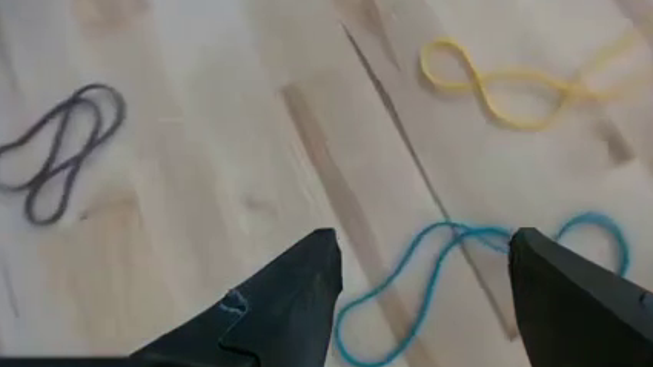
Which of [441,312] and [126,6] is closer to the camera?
[441,312]

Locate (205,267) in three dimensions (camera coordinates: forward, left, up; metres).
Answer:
(0.247, 0.057, -0.040)

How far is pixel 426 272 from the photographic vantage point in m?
0.22

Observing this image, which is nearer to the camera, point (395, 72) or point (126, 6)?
point (395, 72)

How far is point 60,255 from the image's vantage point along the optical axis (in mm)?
268

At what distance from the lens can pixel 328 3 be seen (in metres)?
0.26

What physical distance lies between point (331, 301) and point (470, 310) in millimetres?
131

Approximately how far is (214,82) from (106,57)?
0.07 meters

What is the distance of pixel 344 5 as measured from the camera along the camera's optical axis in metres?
0.26

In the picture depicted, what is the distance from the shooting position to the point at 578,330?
7.3 centimetres

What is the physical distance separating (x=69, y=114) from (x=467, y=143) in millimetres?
211

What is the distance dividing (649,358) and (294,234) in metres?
0.19

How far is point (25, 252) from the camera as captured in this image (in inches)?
10.78

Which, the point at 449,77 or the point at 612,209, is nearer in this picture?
the point at 612,209

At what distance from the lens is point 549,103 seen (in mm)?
218

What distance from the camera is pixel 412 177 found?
22.9cm

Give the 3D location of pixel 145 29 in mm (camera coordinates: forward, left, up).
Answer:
(283, 98, 84)

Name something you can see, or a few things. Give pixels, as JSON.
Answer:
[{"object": "long blue rubber band", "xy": [460, 234]}]
